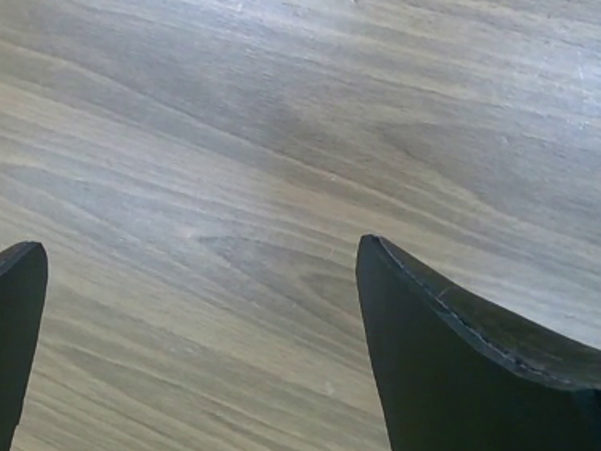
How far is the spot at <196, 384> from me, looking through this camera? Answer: 27.6 centimeters
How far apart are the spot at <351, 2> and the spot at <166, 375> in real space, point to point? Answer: 17.3 centimeters
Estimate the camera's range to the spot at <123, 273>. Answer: 26.9 centimeters
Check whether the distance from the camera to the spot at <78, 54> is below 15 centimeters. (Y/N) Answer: N
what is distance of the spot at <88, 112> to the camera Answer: 25.5 centimeters
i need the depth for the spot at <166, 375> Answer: 27.7 centimeters
